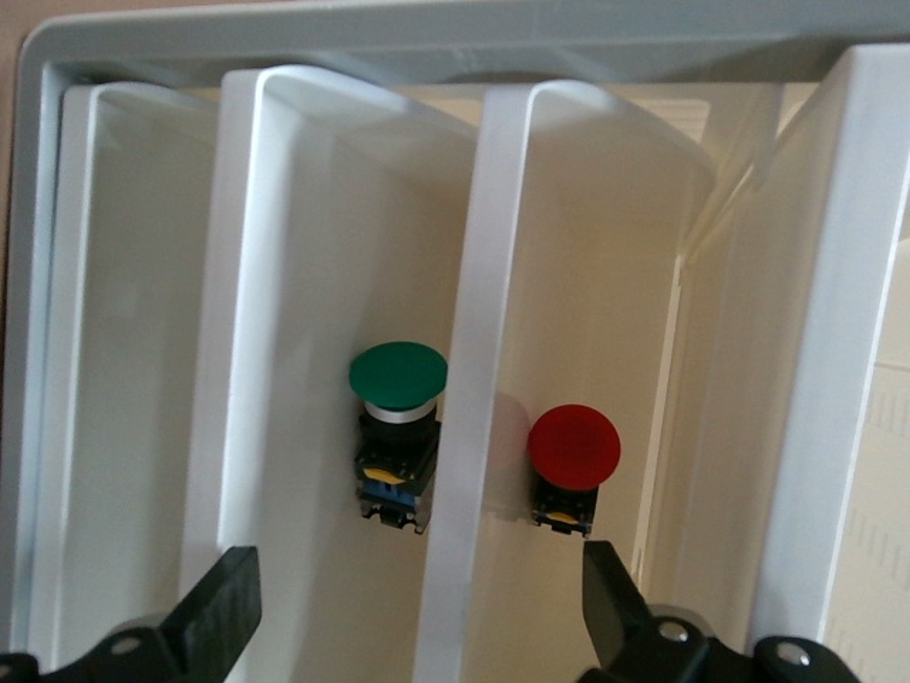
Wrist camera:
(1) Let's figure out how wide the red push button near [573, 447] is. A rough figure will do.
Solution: ~0.04 meters
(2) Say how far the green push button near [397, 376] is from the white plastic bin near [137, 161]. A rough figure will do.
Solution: ~0.11 meters
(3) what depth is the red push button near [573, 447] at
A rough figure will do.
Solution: ~0.23 meters
